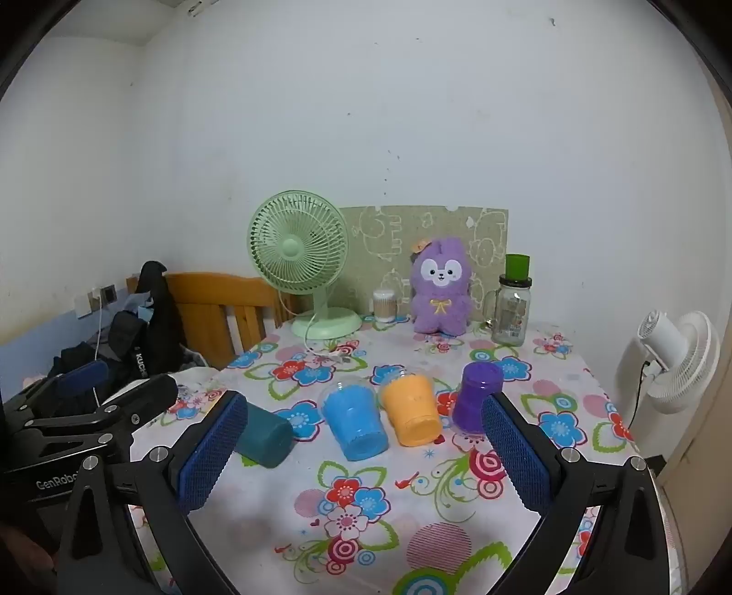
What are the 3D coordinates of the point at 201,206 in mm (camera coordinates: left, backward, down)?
(550, -795, -364)

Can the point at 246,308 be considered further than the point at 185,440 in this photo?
Yes

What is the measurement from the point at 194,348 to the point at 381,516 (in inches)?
40.56

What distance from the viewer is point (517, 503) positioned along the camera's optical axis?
20.9cm

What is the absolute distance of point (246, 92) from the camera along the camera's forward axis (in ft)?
2.040

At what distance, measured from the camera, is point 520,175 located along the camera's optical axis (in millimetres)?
540

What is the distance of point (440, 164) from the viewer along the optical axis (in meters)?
0.589

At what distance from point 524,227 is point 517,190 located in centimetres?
9.1

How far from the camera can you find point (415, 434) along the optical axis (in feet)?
0.996

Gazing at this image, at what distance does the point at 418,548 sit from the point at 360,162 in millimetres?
746

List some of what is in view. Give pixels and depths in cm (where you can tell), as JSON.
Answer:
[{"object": "purple cup", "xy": [476, 396], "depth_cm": 30.7}, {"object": "orange cup", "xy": [412, 412], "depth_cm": 30.5}, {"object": "blue cup", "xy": [355, 424], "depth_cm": 29.0}, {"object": "white fan", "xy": [677, 357]}]

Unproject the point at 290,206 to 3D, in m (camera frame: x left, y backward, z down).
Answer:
(0.143, -0.512, -0.209)

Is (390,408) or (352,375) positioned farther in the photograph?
(352,375)

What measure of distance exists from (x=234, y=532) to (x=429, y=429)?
245mm

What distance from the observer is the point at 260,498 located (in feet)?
0.788

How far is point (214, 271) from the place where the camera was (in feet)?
2.828

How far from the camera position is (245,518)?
213 millimetres

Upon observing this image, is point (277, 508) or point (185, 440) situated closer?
point (185, 440)
